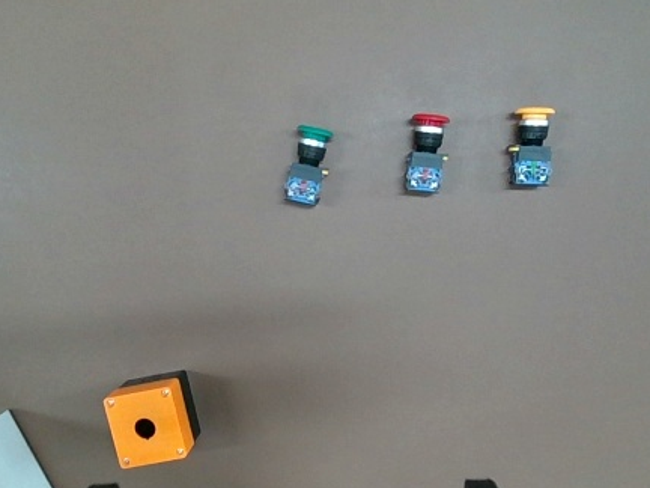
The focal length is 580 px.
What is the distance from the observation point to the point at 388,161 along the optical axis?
625mm

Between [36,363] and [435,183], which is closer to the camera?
[435,183]

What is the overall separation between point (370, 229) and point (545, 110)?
0.699ft

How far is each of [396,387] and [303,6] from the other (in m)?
0.418

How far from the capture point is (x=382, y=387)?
641mm

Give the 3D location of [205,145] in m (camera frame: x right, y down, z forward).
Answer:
(-0.128, -0.104, 0.631)

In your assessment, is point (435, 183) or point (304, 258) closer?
point (435, 183)

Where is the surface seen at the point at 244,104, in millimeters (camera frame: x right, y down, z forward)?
(-85, -146, 626)

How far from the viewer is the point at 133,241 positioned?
64.1 cm

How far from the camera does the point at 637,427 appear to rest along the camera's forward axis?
63.3 cm

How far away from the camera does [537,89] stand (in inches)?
24.19

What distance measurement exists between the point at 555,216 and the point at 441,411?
0.812ft

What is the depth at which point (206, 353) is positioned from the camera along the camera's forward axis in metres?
0.646

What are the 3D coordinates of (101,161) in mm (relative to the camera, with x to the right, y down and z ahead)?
(-241, -88, 636)

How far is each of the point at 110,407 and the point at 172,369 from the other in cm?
8.0

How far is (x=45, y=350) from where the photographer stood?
0.652 metres

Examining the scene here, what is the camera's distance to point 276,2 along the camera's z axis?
2.025 feet

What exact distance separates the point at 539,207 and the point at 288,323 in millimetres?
299

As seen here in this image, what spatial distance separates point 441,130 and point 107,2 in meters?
0.373

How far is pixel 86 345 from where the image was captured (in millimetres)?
650
